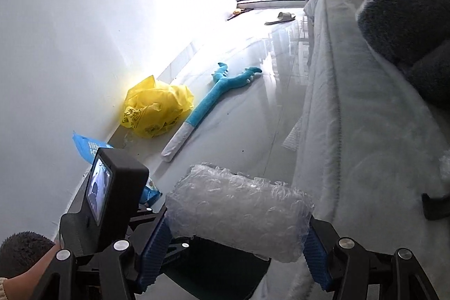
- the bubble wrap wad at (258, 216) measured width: 3.5 centimetres
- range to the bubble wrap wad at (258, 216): 9.1 centimetres
